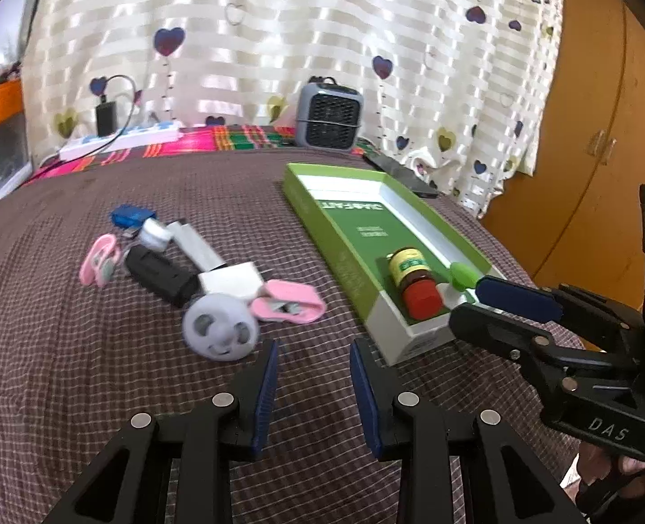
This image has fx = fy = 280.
Seen from the camera, the surface at (281, 421) lies at a depth of 13 centimetres.
In this image, the surface at (369, 64) is behind the surface at (193, 374) by roughly 41 centimetres.
Measured from the camera, the closer of the surface at (147, 65) and the surface at (370, 143) is the surface at (147, 65).
The surface at (436, 380) appears at a camera distance of 17 centimetres.
The Euclidean distance from the surface at (355, 59) to the surface at (147, 65) measures 46 centimetres.
The distance of the surface at (193, 374) from the surface at (370, 143) is about 67 centimetres.
The estimated distance from the surface at (436, 380) to the surface at (281, 421) is 11 centimetres.
The surface at (355, 59) appears at a camera distance of 53 centimetres.
